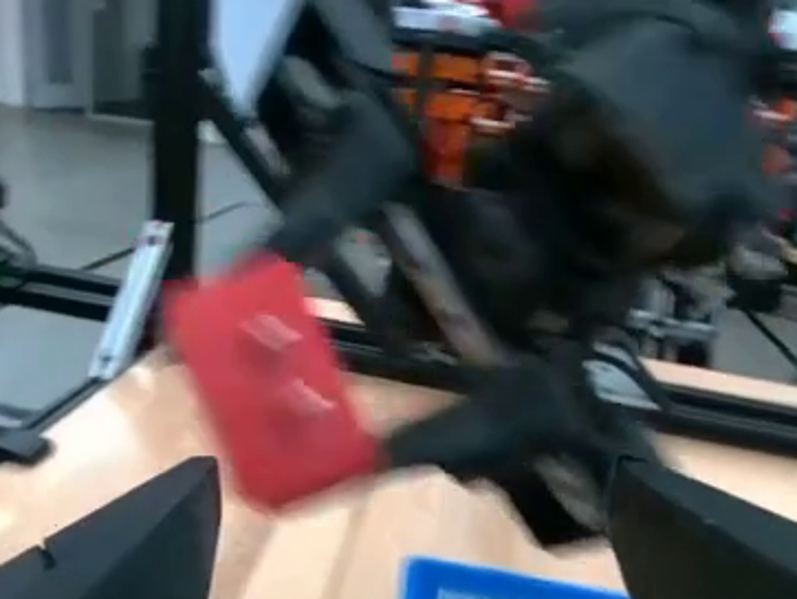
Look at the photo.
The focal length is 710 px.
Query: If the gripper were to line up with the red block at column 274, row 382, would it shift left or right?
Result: left
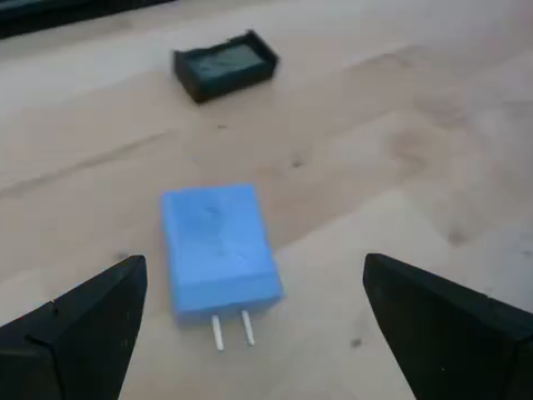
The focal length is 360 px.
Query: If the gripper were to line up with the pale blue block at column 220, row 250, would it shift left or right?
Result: left
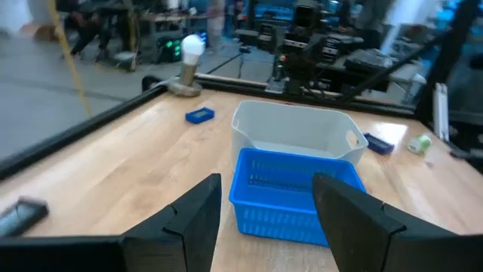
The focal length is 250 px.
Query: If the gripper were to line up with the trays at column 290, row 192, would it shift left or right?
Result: right
